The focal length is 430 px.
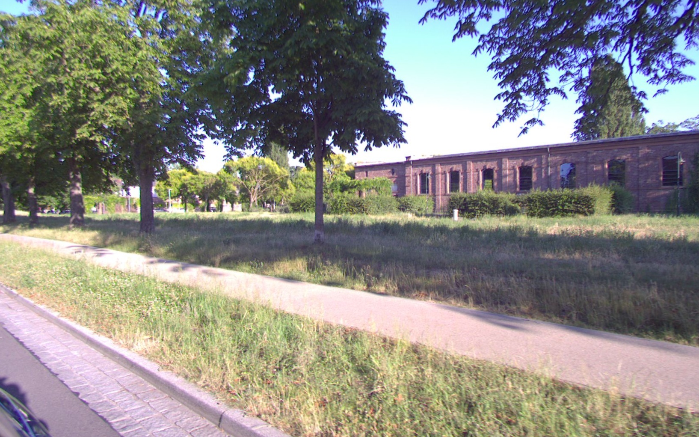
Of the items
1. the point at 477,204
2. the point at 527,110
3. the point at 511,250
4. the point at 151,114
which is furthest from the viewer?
the point at 477,204

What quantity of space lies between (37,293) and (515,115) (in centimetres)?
935

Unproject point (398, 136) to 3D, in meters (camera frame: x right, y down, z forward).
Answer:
(1.24, -1.98, 10.56)

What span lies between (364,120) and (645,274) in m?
5.55

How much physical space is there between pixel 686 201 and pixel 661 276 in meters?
37.7

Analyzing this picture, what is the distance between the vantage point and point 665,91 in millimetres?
9726

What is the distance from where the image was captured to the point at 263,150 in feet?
42.3

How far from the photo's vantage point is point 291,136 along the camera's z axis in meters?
13.3

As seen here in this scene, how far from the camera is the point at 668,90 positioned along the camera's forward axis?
9.61 metres

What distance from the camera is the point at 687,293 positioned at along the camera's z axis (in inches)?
205

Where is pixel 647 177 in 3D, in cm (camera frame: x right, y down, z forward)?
(2645, -351, 3720)

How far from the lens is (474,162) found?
48.5 meters

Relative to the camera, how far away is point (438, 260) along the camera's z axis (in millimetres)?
8549

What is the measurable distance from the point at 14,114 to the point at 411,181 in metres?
40.5

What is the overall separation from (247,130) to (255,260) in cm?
330

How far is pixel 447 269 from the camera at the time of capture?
7750 millimetres

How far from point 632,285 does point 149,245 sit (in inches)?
514

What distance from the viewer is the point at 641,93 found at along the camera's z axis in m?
9.48

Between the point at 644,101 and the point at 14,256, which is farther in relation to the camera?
the point at 14,256

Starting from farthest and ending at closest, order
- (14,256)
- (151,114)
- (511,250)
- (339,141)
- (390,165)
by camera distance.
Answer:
(390,165)
(151,114)
(14,256)
(339,141)
(511,250)

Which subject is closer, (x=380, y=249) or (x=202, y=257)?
(x=380, y=249)

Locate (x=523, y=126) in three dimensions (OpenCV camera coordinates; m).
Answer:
(3.79, -1.96, 9.15)

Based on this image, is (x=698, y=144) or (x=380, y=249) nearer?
(x=380, y=249)
